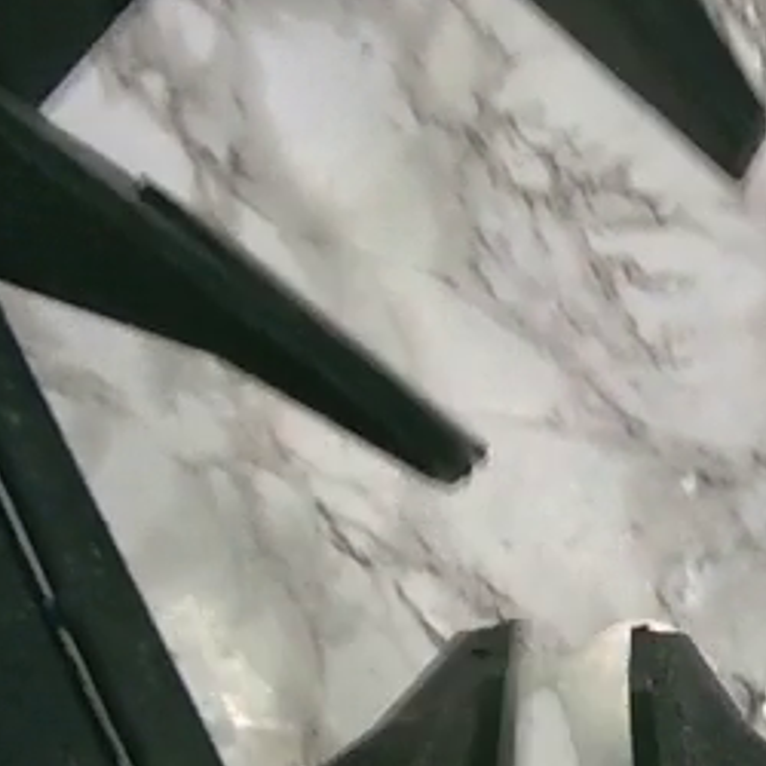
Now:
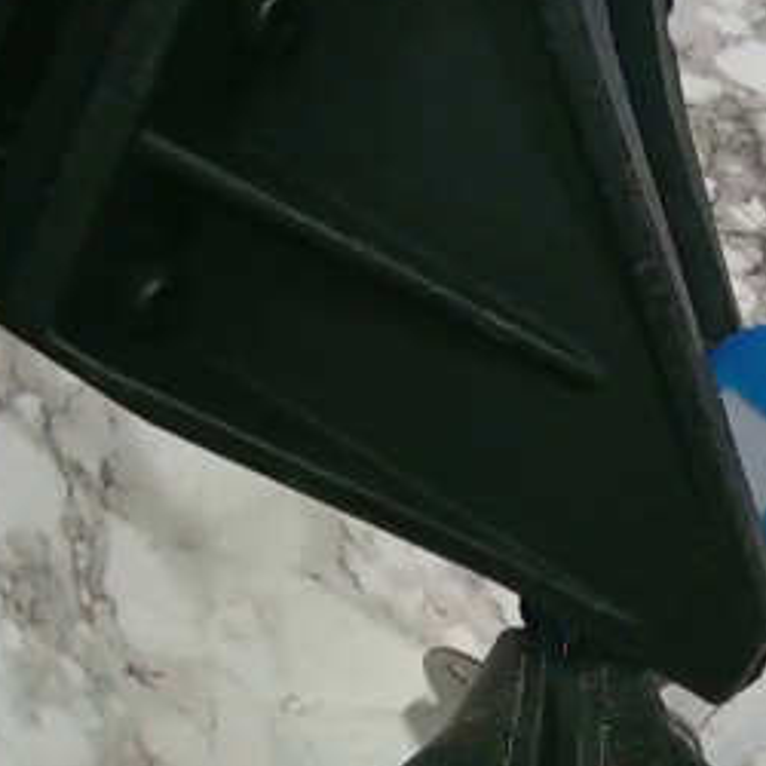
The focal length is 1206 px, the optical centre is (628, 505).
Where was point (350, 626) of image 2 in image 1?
[483, 332]
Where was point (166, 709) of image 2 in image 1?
hidden
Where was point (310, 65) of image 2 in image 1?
moved
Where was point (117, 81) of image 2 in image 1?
moved
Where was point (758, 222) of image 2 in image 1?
out of view
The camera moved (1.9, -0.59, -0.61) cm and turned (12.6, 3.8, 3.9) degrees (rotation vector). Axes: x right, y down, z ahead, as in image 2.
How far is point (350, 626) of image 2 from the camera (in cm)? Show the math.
Match in image 1: (483, 332)
Lens distortion: small
Corrected for the turn = (483, 332) rotated by (-12.6, -3.8, -3.9) degrees = (400, 611)
Shift in x = 400 - 350 = 50 px
Pixels from centre = 400 - 628 = -228 px
Depth = (focal length * move right - pixels from centre * move ahead) / shift = (1206 * 1.9 - (-228) * (-0.61)) / 50 = (2291.4 - 139.08) / 50 = 2152.32 / 50 = 43.0 cm
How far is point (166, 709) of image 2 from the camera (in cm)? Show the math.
Match in image 1: hidden, so can't triangulate
Depth by eye ≈ 41.6 cm
